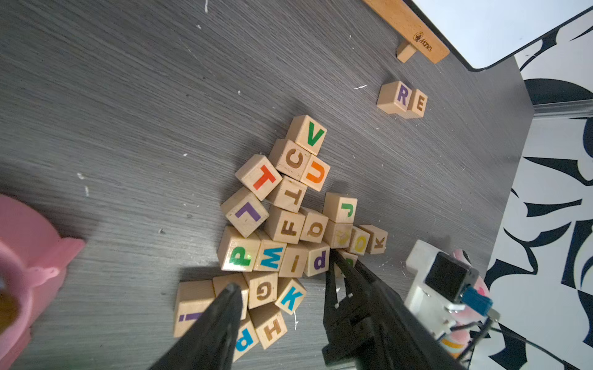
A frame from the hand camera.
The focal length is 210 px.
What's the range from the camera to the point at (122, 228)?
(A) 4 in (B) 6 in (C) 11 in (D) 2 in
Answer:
(B)
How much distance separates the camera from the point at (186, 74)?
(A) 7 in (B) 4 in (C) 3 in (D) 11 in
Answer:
(A)
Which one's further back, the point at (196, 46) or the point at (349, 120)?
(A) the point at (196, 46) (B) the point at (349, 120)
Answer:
(B)
